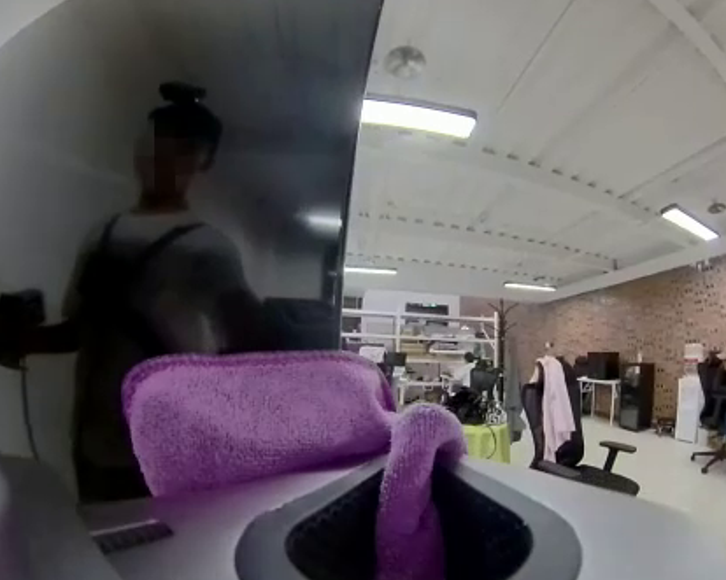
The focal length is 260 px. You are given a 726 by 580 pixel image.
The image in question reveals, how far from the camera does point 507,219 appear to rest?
10.541 ft

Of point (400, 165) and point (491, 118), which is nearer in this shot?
point (491, 118)

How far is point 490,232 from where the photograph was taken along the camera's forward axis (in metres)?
3.680

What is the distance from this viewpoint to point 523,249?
3728 mm

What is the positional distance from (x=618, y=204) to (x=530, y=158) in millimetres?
1357

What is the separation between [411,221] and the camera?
3751 millimetres

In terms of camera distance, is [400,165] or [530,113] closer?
[530,113]

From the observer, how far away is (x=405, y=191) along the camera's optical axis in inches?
118.44

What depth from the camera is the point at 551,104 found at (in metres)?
1.411

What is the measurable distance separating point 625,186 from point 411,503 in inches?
137.27

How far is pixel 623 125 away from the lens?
1282 millimetres

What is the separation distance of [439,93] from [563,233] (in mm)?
2955

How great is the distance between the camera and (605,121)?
133.8 cm

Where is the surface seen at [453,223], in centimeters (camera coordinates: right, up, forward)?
(126.6, 97.6, 359.9)

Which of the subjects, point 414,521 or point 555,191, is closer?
point 414,521

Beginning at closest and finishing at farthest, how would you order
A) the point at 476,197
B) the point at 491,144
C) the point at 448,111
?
the point at 448,111 → the point at 491,144 → the point at 476,197

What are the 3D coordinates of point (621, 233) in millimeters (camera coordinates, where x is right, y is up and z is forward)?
(3700, 928, 2731)

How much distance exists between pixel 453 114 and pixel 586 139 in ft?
4.406

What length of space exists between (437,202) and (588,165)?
174.2 centimetres

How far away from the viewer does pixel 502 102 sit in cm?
155.0

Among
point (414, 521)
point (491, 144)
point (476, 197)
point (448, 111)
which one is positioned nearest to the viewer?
point (414, 521)

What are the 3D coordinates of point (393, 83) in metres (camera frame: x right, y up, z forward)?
(0.157, 1.446, 1.609)

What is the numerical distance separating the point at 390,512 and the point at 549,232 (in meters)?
4.276
